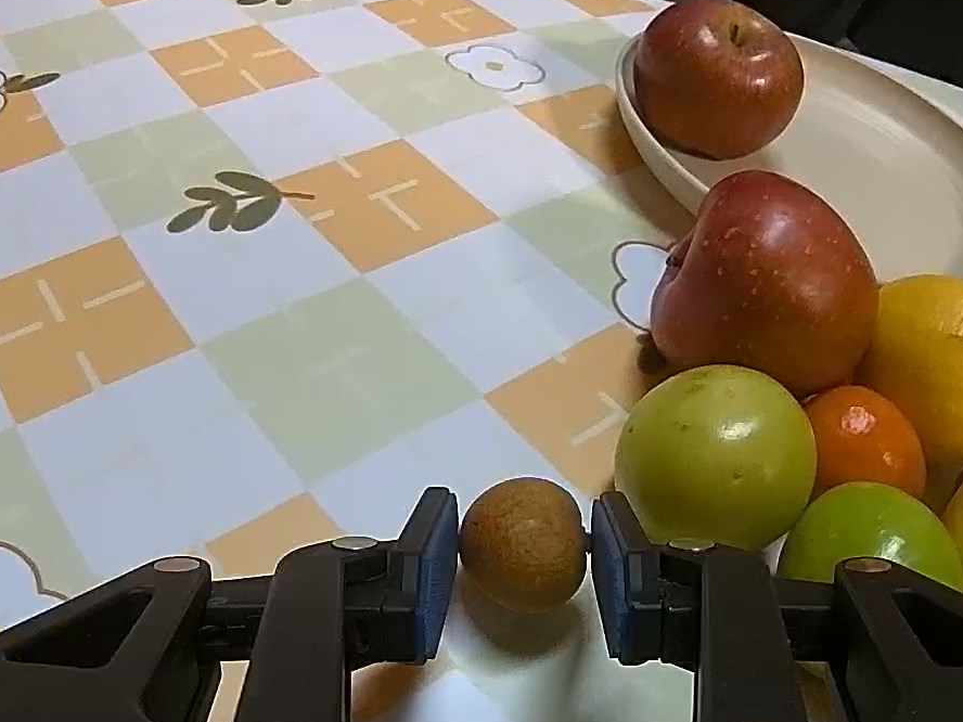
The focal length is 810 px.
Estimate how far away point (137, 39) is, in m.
0.316
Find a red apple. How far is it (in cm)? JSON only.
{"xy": [767, 286], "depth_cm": 18.8}
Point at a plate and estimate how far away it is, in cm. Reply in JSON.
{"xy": [912, 183], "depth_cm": 34.7}
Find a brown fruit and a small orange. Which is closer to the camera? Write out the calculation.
Brown fruit: pixel (521, 545), depth: about 14.8 cm
Small orange: pixel (863, 438), depth: about 18.9 cm
Compare the depths: 14.8 < 18.9
Answer: brown fruit
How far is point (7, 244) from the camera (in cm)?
21.9
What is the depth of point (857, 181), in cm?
33.7
